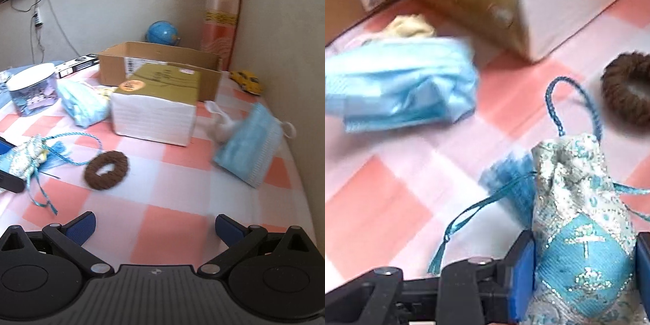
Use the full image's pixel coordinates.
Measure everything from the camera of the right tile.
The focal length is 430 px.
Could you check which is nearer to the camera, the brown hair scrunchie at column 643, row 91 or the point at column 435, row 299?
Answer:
The point at column 435, row 299.
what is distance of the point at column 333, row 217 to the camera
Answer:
Roughly 21.9 cm.
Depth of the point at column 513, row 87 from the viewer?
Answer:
Roughly 24.0 cm.
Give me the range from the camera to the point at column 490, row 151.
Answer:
Roughly 21.9 cm.
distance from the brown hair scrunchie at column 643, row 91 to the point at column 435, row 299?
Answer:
Roughly 16.4 cm.
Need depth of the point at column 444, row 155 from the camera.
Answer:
Roughly 22.3 cm.
